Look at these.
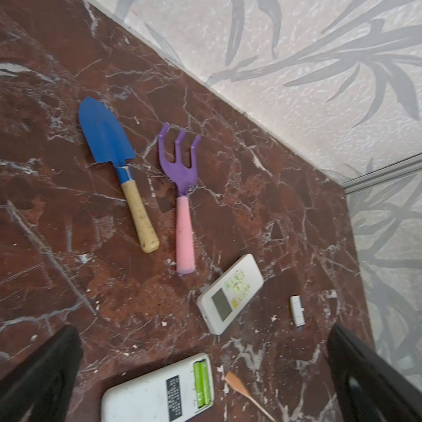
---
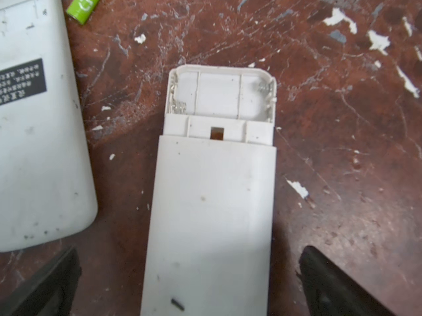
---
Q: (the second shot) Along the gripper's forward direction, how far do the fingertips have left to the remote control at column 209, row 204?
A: 0.5 inches
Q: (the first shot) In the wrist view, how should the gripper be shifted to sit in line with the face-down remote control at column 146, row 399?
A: left: 2.3 inches / down: 8.1 inches
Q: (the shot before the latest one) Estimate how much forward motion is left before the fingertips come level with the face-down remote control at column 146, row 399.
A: 3.4 inches
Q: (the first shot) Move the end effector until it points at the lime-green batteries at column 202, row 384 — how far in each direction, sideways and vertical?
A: right: 0.0 inches / down: 9.5 inches
